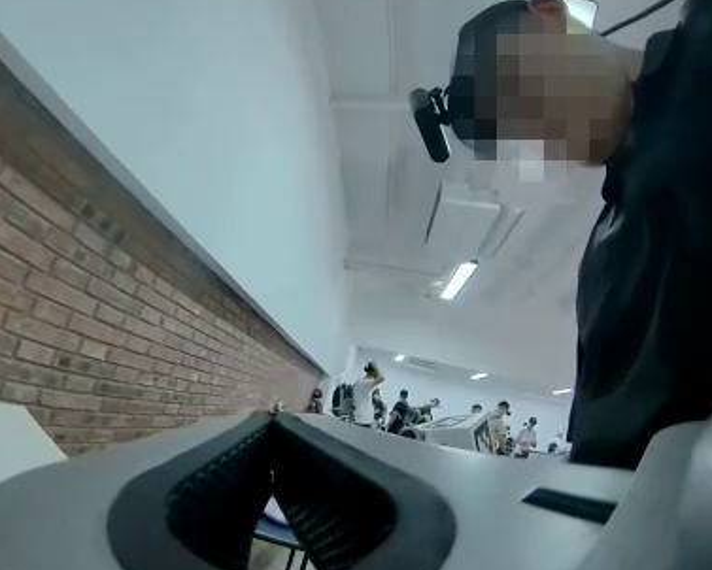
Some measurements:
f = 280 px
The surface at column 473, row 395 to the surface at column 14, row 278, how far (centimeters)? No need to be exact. They're about 683 centimeters apart.
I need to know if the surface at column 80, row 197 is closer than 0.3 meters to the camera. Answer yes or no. no
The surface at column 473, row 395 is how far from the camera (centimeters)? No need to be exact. The depth is 591 centimeters.
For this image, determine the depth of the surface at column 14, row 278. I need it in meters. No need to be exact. Depth: 0.35 meters.
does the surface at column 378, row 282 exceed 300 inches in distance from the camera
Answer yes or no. no
